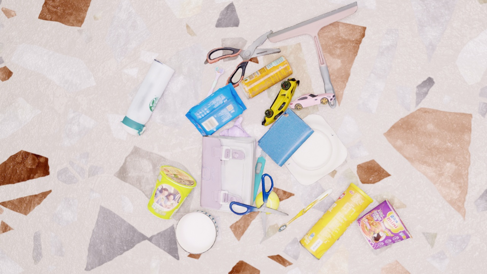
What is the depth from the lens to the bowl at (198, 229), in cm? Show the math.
Opposite edges: (196, 210), (196, 254)
Physical size across the view ≈ 12.2 cm
Size in the image = 254 - 210 = 44 px
Focal length ≈ 350 px
Distance from the camera = focal length × physical size / size in the image = 350 × 12.2 / 44 = 97.0 cm
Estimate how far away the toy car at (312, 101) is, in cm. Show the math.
Opposite edges: (289, 105), (335, 95)
Physical size across the view ≈ 12.6 cm
Size in the image = √((335 - 289)² + (105 - 95)²) = 47 px
Distance from the camera = focal length × physical size / size in the image = 350 × 12.6 / 47 = 93.8 cm
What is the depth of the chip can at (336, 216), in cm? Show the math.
Opposite edges: (362, 190), (308, 251)
Physical size across the view ≈ 21.4 cm
Size in the image = √((362 - 308)² + (251 - 190)²) = 81 px
Distance from the camera = focal length × physical size / size in the image = 350 × 21.4 / 81 = 92.5 cm
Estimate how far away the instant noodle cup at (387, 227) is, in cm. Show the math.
Opposite edges: (383, 201), (406, 239)
Physical size across the view ≈ 11.3 cm
Size in the image = √((406 - 383)² + (239 - 201)²) = 44 px
Distance from the camera = focal length × physical size / size in the image = 350 × 11.3 / 44 = 89.9 cm
